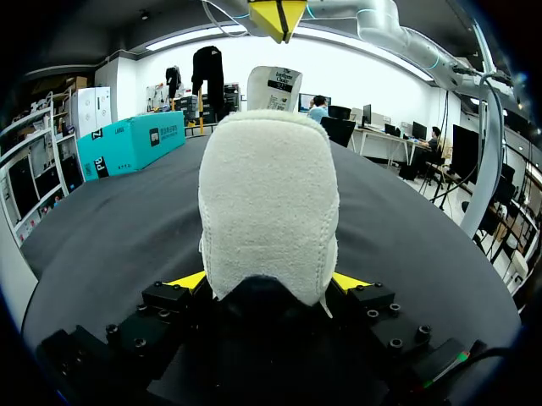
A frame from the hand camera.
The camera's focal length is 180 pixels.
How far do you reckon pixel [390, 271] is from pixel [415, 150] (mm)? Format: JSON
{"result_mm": 4328}
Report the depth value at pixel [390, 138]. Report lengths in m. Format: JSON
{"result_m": 2.643}
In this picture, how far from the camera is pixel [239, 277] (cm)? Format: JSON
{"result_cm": 6.6}
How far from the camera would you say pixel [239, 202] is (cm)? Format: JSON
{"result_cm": 6.2}
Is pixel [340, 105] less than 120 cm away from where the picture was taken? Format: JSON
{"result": false}
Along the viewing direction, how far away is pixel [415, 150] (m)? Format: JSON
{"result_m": 2.831}
